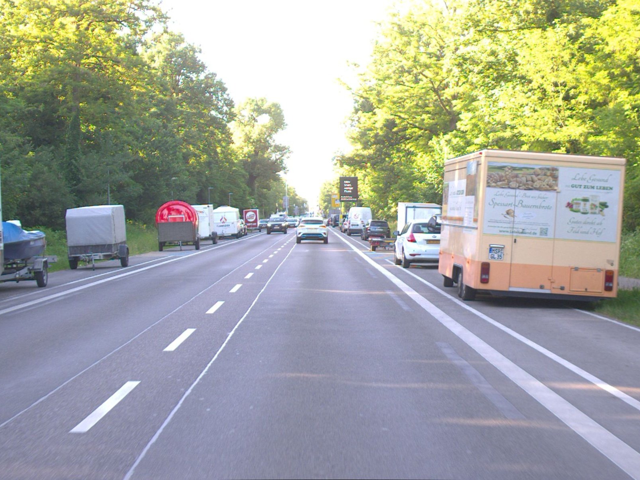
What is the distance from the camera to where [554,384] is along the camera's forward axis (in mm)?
12696

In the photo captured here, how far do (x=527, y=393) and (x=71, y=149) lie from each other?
69.0 metres

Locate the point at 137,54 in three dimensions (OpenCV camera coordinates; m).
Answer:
(-9.92, -10.05, 74.57)

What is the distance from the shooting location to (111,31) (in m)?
74.7

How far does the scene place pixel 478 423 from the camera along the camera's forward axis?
10190 millimetres

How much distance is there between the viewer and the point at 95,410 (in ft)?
35.5

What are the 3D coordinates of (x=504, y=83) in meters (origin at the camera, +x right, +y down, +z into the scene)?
(8.38, -7.07, 62.16)

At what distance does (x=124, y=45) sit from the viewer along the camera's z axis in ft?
242

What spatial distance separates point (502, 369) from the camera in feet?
45.4

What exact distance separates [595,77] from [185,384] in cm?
4818

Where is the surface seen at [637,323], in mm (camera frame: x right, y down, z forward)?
(4708, 1223, 20283)

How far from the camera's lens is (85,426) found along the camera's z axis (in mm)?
9935

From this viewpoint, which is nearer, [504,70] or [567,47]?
[567,47]

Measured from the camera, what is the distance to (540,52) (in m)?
57.9

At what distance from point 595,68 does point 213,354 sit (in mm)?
43850

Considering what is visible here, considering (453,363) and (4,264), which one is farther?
(4,264)

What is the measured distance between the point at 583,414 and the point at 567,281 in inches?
518

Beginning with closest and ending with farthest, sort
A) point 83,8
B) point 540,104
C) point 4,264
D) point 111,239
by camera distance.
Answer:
point 4,264
point 111,239
point 540,104
point 83,8

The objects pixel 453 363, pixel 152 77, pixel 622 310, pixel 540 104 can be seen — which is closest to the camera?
pixel 453 363

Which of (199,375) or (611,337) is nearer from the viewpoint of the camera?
(199,375)

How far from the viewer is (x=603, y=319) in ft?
68.9

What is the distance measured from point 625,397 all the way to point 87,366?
5426 millimetres

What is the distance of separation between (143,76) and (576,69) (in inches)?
1045
